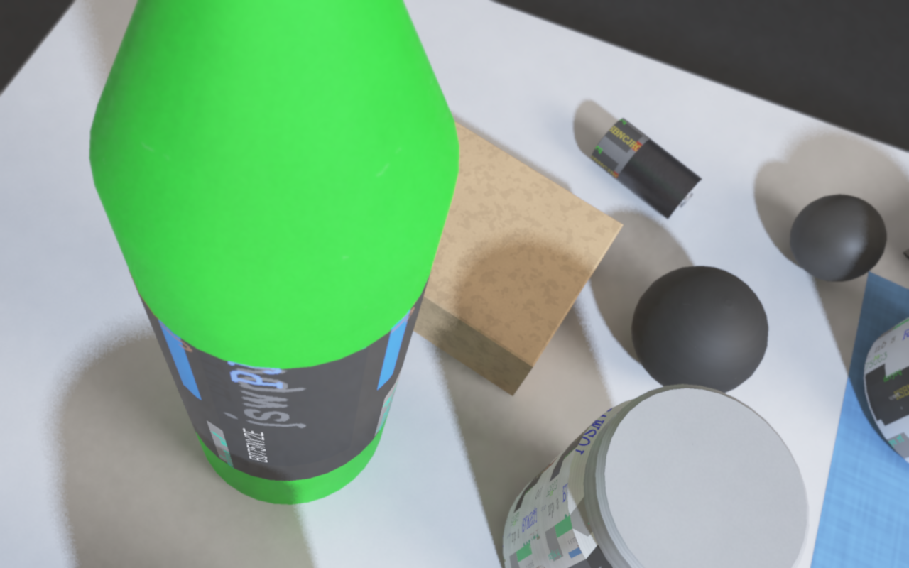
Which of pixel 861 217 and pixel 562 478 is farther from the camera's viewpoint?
pixel 861 217

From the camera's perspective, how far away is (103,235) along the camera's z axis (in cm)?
35.5

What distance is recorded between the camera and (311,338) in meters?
0.172

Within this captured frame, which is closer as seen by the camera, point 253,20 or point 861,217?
point 253,20

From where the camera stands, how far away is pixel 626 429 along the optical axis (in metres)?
0.231

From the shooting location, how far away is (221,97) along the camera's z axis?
0.417 ft

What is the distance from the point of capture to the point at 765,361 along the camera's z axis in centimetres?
38.2

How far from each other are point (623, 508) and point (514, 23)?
0.312m

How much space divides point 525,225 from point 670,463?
0.146m

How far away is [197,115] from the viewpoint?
13.0 cm

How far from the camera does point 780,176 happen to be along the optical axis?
0.435 meters

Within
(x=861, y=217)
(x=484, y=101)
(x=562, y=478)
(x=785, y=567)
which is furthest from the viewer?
(x=484, y=101)

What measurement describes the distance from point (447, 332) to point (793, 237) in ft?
0.598

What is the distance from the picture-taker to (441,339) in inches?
13.74

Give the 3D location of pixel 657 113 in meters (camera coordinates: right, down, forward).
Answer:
(0.110, -0.093, 0.441)

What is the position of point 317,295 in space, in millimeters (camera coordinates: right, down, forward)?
(-26, 2, 155)

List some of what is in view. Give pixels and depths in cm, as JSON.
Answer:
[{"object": "ball", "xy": [700, 329], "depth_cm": 32.3}]

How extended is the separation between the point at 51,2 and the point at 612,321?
153.0 cm
